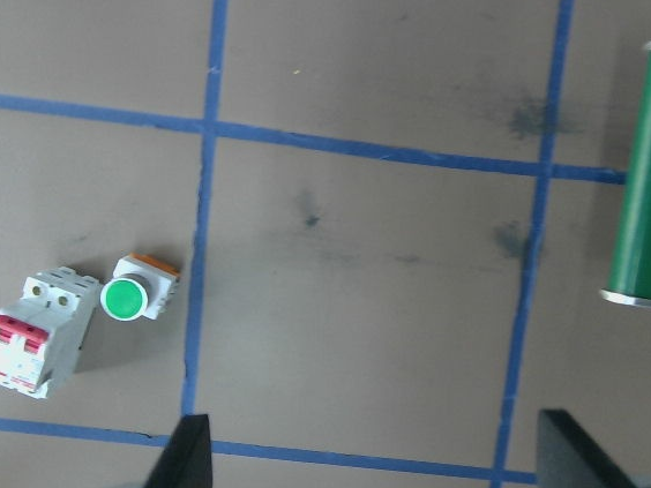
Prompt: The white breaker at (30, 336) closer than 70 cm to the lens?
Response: Yes

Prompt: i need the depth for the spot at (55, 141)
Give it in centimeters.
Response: 38.1 cm

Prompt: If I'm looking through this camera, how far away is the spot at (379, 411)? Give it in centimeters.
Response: 41.5 cm

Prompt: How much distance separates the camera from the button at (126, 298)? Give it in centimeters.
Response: 36.7 cm

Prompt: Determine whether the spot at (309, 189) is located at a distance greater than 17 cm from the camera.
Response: Yes

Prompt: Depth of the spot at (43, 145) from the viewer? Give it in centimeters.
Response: 38.1 cm

